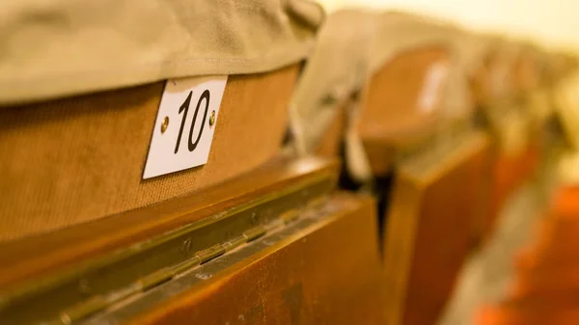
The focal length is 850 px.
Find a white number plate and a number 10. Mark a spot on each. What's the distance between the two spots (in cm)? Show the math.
White number plate: pixel (184, 124), depth ≈ 52.9 cm
Number 10: pixel (192, 127), depth ≈ 53.8 cm
Gap across the image ≈ 0.4 cm
Depth gap = 53.8 - 52.9 = 0.9 cm
Distance = sqrt(gap across the image^2 + depth gap^2) = sqrt(0.4^2 + 0.9^2) = 1.0 cm
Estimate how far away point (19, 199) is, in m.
0.45
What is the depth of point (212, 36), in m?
0.52
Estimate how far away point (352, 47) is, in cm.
80.4
